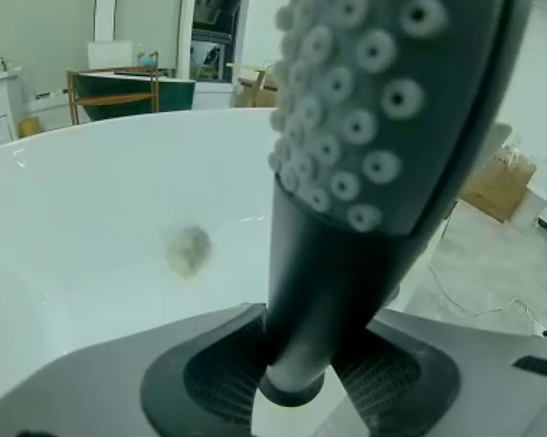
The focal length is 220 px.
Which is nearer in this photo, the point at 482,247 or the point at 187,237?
the point at 187,237

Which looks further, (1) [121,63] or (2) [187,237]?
(1) [121,63]

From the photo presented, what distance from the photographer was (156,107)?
154.4 cm

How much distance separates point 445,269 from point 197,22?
3.554 meters

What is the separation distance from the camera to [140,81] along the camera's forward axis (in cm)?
152.7

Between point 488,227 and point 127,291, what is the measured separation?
239.6 centimetres

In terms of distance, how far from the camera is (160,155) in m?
0.604

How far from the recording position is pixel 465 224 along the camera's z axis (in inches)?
53.02

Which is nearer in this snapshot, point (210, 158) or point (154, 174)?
point (154, 174)

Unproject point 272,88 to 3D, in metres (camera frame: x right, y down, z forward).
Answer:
(-0.028, -1.510, 2.278)

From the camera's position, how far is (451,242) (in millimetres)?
1153

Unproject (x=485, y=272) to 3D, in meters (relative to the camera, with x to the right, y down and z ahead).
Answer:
(1.256, 0.349, 0.951)

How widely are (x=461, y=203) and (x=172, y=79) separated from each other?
3077 millimetres

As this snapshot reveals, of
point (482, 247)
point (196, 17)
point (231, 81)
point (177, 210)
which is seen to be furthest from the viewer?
point (231, 81)

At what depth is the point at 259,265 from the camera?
2.458 feet

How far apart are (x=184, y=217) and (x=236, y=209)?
8.34 inches

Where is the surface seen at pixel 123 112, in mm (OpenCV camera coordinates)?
(-1330, -896, 1592)

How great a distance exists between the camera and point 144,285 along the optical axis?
61.7cm

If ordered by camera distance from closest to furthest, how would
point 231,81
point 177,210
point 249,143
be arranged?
point 177,210, point 249,143, point 231,81

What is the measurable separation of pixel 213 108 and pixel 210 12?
4.323ft

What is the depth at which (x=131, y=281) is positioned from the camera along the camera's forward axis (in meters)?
0.617

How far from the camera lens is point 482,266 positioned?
989mm

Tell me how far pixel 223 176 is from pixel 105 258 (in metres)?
0.473
